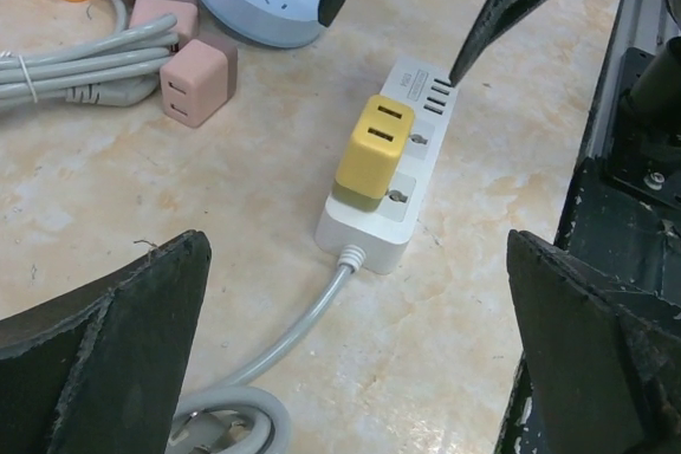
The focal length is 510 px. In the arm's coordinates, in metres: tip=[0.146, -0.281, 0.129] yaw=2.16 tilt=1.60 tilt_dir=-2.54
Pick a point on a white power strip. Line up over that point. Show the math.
White power strip: pixel (377, 229)
Spot straight below the gripper: (308, 386)
Error right in the picture ≈ 0.027 m
Error up in the picture ≈ 0.070 m
Picture right, in the arm's axes = (cos(yaw), sin(yaw)) = (cos(2.16), sin(2.16)) = (-0.556, 0.831)
Picture up, in the arm's axes = (-sin(yaw), cos(yaw)) = (-0.831, -0.556)
Move = error right × picture right + error up × picture up = 0.027 × (-0.556, 0.831) + 0.070 × (-0.831, -0.556) = (-0.073, -0.016) m
Target = tip + move = (0.146, -0.281) + (-0.073, -0.016) = (0.073, -0.297) m
Length of the move = √((-0.073)² + (-0.016)²) = 0.075 m
Lined up already (within 0.02 m)? 0.075 ≥ 0.02, so no
